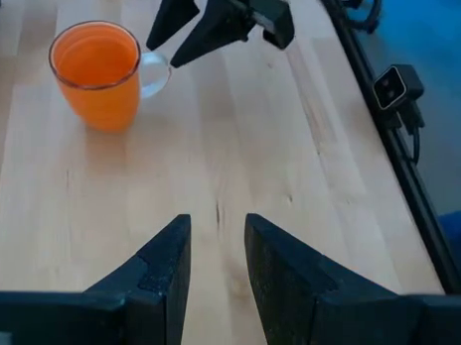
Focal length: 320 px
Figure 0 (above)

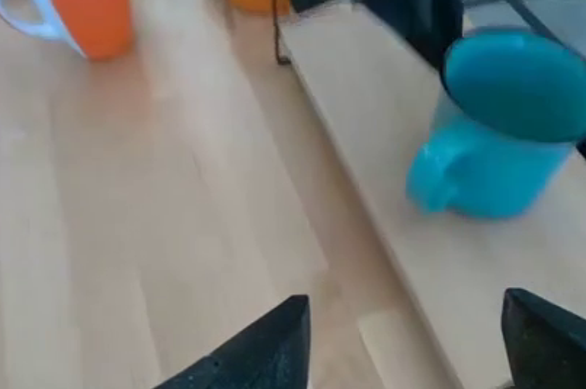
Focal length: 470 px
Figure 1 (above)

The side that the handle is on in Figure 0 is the left.
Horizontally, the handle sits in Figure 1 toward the right.
